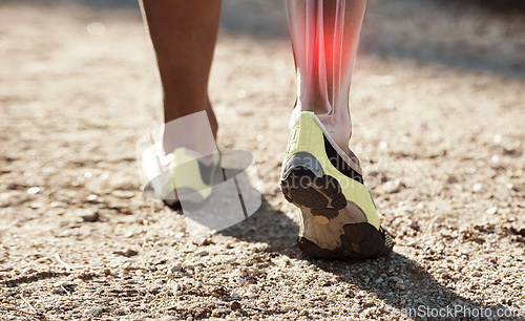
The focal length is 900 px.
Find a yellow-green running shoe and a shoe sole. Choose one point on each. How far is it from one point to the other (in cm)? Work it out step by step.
Yellow-green running shoe: pixel (330, 196), depth ≈ 102.0 cm
Shoe sole: pixel (331, 218), depth ≈ 105.7 cm
Gap across the image ≈ 2.8 cm
Depth gap = 105.7 - 102.0 = 3.7 cm
Distance = sqrt(gap across the image^2 + depth gap^2) = sqrt(2.8^2 + 3.7^2) = 4.6 cm
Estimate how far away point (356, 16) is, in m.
1.06
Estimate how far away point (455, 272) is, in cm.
109.5
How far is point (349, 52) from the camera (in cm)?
106.6
